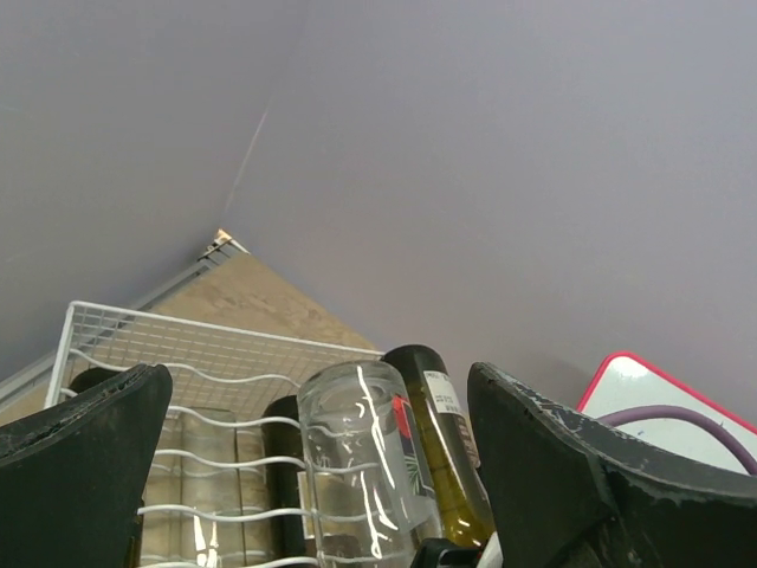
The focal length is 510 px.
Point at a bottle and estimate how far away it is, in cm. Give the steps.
Pixel: (367, 468)
Edges: (307, 474), (424, 458)
Span in pixels = √((424 − 307)² + (474 − 458)²) = 118 px
Actual span ≈ 9.9 cm
Depth = focal length × actual span ÷ span in pixels = 510 × 9.9 ÷ 118 = 42.8 cm
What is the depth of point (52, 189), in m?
0.425
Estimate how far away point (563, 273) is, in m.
0.622
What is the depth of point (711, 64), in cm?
48.3
